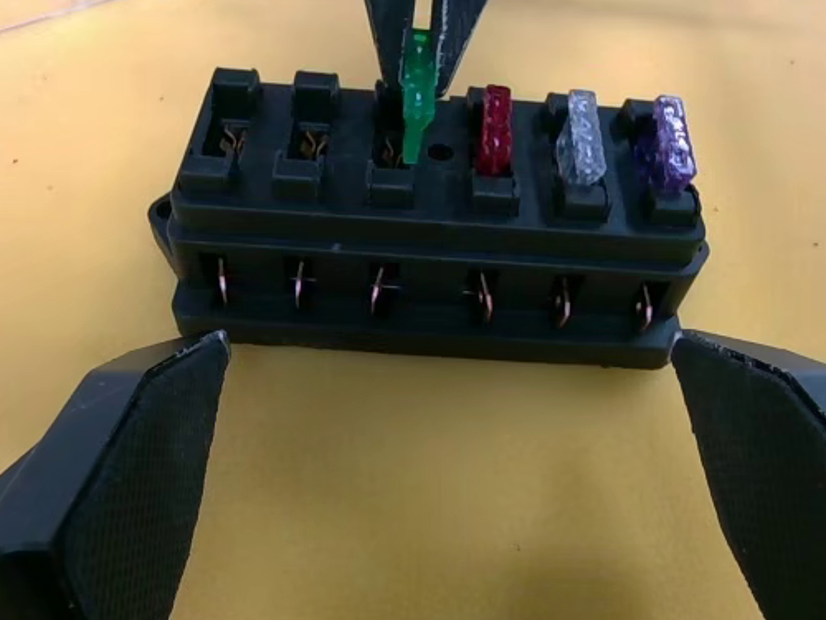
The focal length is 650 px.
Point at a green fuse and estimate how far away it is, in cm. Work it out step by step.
Position in the image: (418, 73)
Endpoints: (418, 28), (418, 156)
Size in the image = 156 − 28 = 128 px
Actual size ≈ 2.0 cm
Depth = focal length × actual size / size in the image = 650 × 2.0 / 128 = 10.2 cm
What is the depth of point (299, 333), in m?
0.119
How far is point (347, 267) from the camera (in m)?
0.113
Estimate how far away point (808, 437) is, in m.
0.067
